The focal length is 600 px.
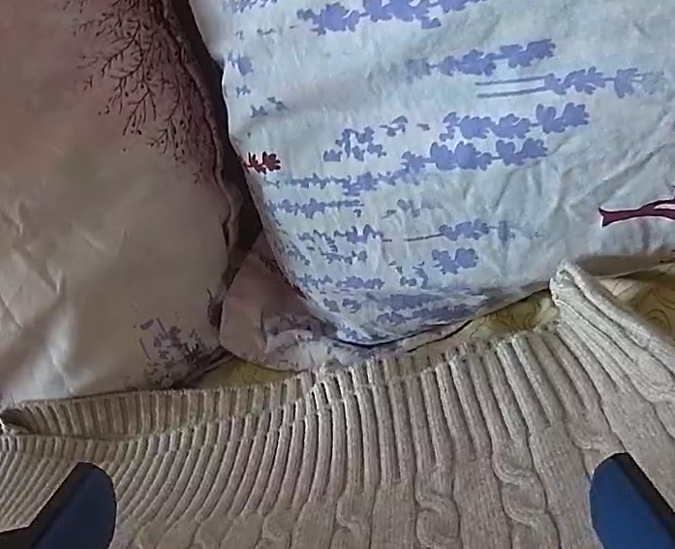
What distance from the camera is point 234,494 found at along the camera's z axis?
221mm

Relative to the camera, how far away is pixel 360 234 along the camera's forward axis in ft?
0.769

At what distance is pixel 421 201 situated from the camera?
21.5cm

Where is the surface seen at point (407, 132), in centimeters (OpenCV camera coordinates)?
(2.4, -5.0, 20.4)

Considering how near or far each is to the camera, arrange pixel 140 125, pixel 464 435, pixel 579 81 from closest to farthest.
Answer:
pixel 579 81 → pixel 464 435 → pixel 140 125

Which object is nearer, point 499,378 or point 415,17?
point 415,17

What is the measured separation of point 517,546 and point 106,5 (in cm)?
25.1

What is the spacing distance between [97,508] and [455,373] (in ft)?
0.497

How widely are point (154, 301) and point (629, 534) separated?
0.727ft

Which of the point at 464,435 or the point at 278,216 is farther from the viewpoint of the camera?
the point at 278,216

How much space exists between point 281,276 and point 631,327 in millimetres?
176

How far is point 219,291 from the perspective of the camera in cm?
28.8

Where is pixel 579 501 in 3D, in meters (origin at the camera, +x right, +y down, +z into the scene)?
(0.068, 0.064, 0.150)

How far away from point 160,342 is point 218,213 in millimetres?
66

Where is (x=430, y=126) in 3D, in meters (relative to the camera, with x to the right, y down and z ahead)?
(0.032, -0.051, 0.199)

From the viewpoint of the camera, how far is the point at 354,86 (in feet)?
0.654

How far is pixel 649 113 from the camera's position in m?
0.165

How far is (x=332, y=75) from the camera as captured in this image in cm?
19.7

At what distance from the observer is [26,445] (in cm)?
27.5

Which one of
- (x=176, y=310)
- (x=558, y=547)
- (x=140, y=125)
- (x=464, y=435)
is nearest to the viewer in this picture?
(x=558, y=547)

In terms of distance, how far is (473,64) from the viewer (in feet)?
0.586

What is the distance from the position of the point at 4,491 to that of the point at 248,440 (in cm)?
14.0

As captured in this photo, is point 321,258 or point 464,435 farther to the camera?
point 321,258
